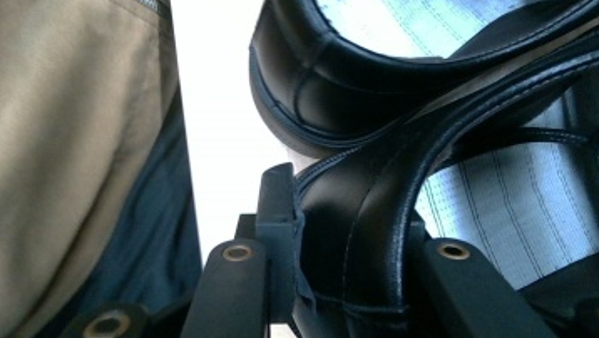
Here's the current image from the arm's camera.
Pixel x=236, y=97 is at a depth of 19.1cm.
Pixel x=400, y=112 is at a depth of 11.2cm.
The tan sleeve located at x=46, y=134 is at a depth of 19.6cm.
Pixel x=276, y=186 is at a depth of 9.2cm.
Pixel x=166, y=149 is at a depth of 25.0cm.
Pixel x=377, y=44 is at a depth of 18.6cm.
